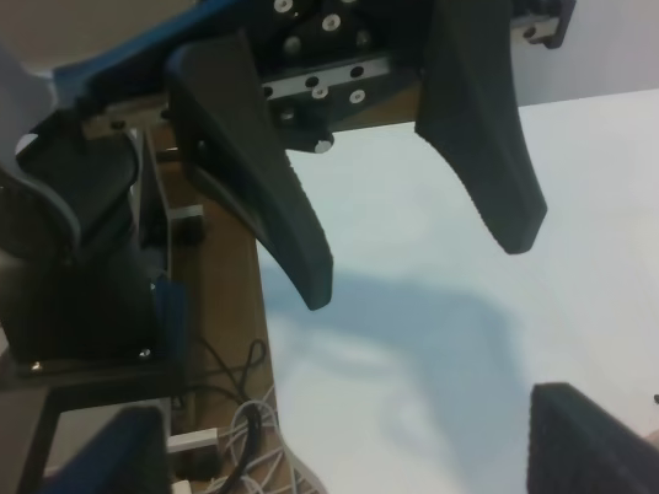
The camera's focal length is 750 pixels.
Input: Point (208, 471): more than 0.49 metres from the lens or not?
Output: yes
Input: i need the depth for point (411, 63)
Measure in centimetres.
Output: 25.5
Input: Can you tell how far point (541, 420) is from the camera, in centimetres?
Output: 11.3
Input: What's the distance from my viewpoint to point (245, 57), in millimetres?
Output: 220
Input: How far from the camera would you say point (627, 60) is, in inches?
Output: 33.7
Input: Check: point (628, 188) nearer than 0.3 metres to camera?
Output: no
